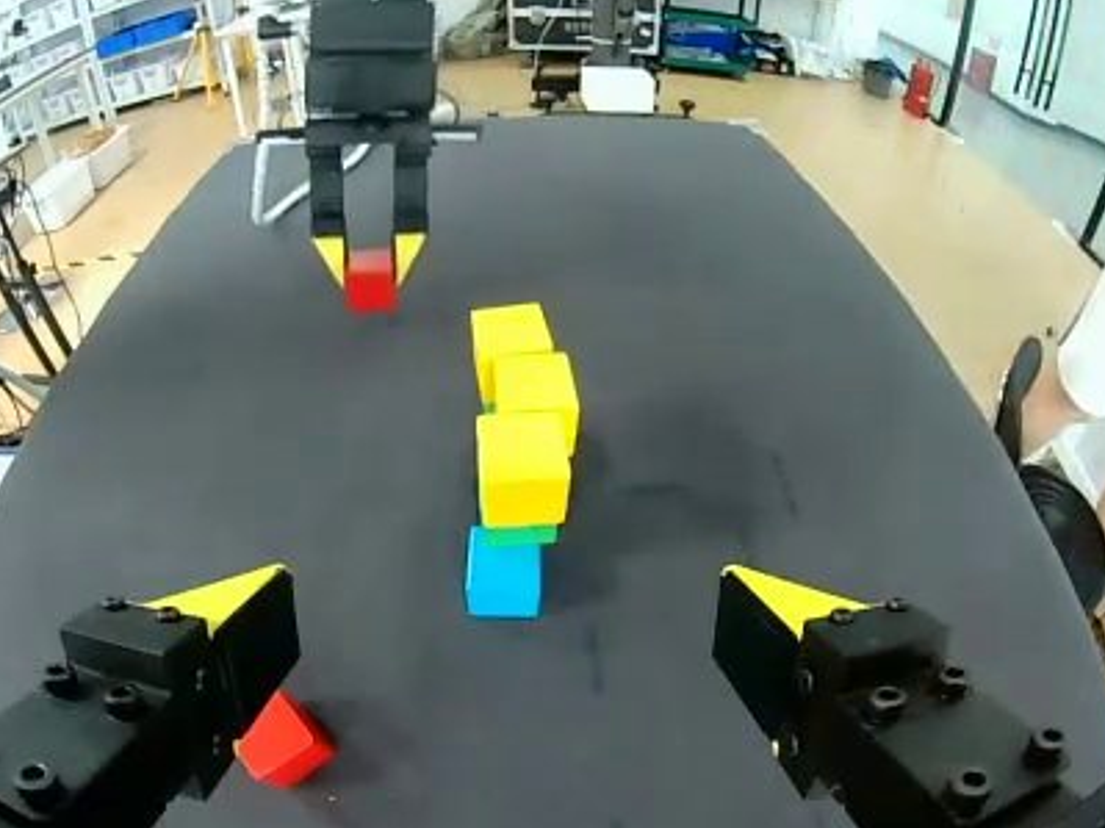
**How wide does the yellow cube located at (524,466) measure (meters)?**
0.030 meters

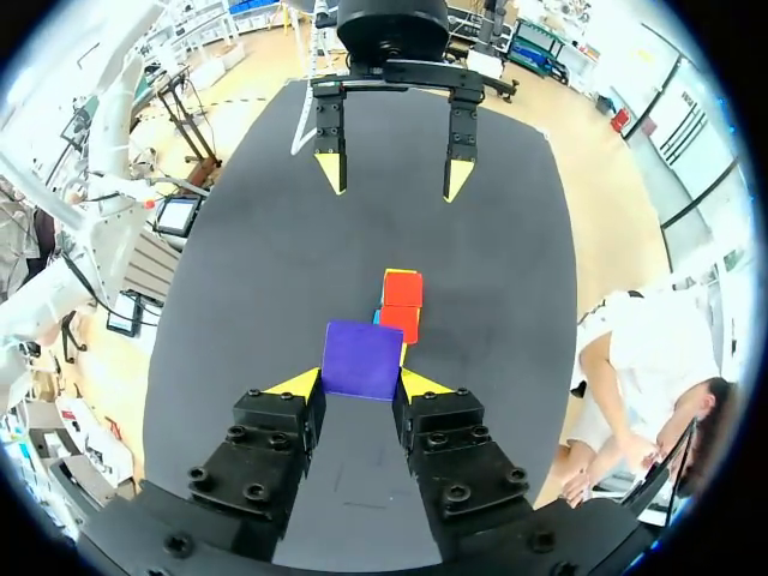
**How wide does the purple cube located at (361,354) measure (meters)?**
0.028 meters

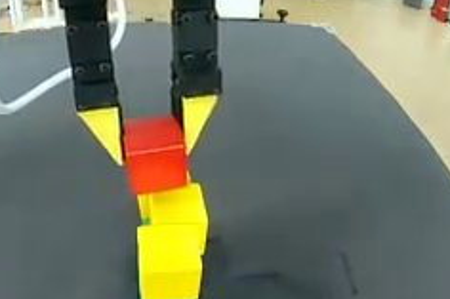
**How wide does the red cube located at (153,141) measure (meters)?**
0.030 meters

